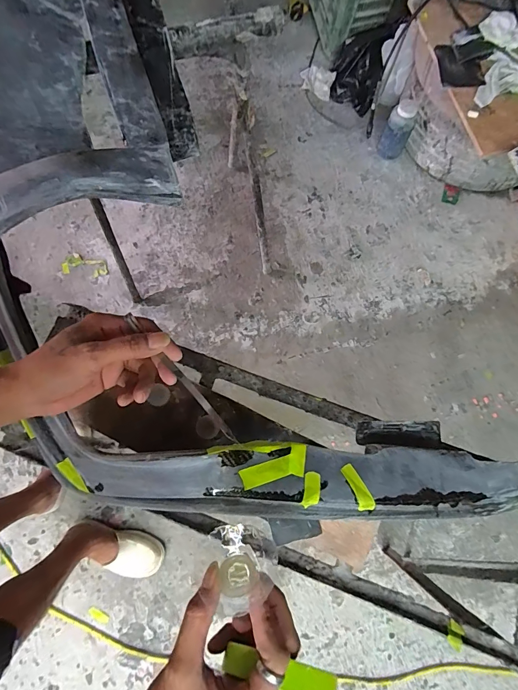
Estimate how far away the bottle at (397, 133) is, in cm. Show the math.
Edge pixels: (410, 99), (385, 159)
True size ≈ 23.5 cm
Size in the image = sqrt((410 - 385)^2 + (159 - 99)^2) = 65 px
Focal length ≈ 350 px
Distance = focal length * true size / size in the image = 350 * 23.5 / 65 = 126.5 cm
